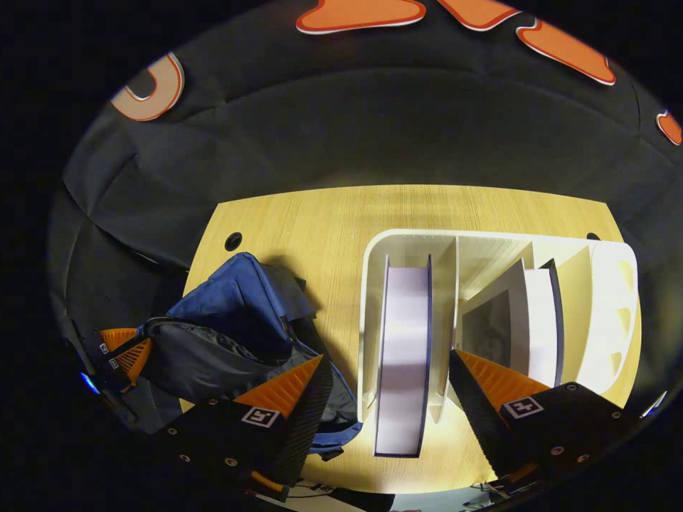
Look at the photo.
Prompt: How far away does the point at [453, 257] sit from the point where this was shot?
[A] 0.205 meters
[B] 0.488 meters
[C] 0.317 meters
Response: A

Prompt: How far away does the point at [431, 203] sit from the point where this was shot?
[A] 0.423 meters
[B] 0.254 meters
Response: A

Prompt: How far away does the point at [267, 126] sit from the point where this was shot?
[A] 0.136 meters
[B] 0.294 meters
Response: B

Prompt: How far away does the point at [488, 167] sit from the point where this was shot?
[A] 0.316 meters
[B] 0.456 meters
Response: A

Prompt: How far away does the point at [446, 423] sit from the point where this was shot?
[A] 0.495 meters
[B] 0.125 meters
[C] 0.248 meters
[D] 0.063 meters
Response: C

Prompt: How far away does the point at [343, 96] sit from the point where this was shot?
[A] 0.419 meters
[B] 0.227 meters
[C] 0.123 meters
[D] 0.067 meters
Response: B

